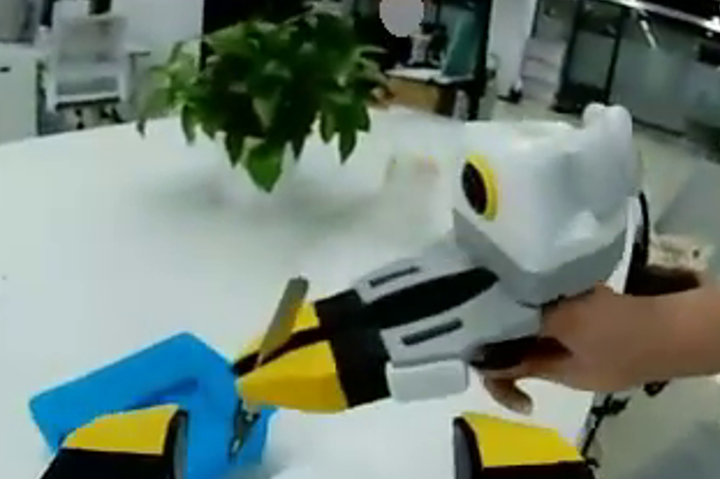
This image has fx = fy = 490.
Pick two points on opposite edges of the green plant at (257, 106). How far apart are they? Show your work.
Physical span ≈ 24.8 cm
Edges: (231, 162), (301, 15)
Apparent span = sqrt((301 - 231)^2 + (162 - 15)^2) = 163 px
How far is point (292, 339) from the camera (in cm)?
21.4
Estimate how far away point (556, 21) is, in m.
4.662
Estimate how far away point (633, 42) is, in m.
4.252
